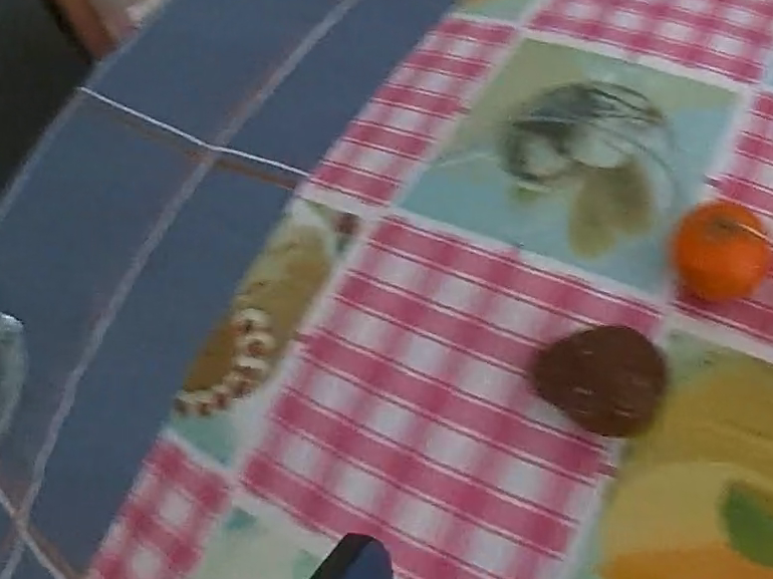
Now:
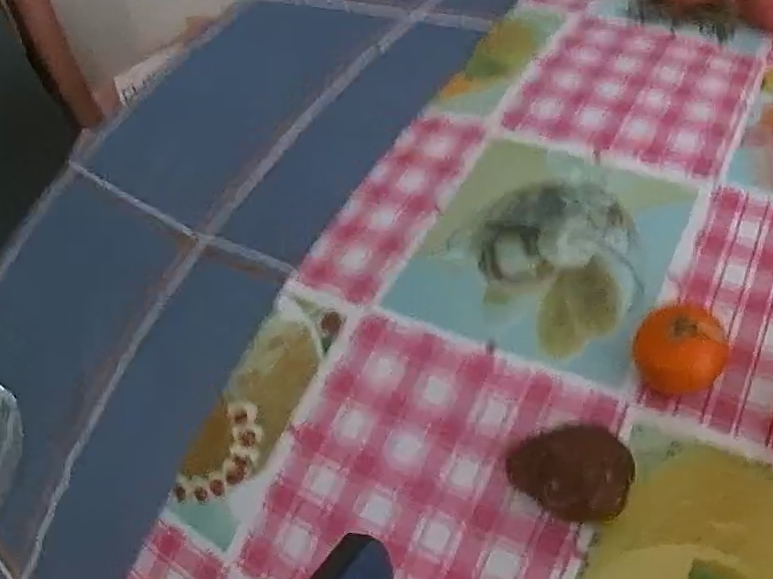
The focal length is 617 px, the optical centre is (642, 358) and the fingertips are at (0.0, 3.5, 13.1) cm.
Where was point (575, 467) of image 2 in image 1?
[604, 376]
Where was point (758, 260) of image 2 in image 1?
out of view
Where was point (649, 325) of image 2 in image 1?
[686, 226]
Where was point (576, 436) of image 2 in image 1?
[607, 341]
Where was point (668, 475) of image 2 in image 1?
[704, 386]
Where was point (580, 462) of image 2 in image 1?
[611, 370]
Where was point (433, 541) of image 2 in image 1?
[449, 455]
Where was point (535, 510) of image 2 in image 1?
[561, 421]
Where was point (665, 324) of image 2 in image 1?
[704, 225]
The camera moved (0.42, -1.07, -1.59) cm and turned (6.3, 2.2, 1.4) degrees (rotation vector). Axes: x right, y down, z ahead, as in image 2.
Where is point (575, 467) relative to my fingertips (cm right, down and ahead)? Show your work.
Match in image 1: (604, 376)
Lens distortion: too large to triangulate
Estimated depth ≈ 19.8 cm
Right of the camera = (x - centre x) × depth / focal length = (575 - 642) × 19.8 / 617 = -2.2 cm
Down from the camera = (y - centre y) × depth / focal length = (467 - 358) × 19.8 / 617 = 3.5 cm
From the fingertips = (right, down, depth) - fingertips = (-2.2, 3.5, 19.8) - (0.0, 3.5, 13.1) = (-2.2, 0.0, 6.7) cm
Between the fingers? no
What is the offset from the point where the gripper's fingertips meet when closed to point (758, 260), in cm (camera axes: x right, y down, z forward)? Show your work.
Match in image 1: out of view, so can't triangulate
Estimated depth ≈ 27.6 cm
Right of the camera ≈ 5.3 cm
Down from the camera ≈ -4.5 cm
From the fingertips = (right, down, depth) - fingertips = (5.3, -4.5, 27.6) - (0.0, 3.5, 13.1) = (5.3, -8.0, 14.5) cm
Between the fingers? no
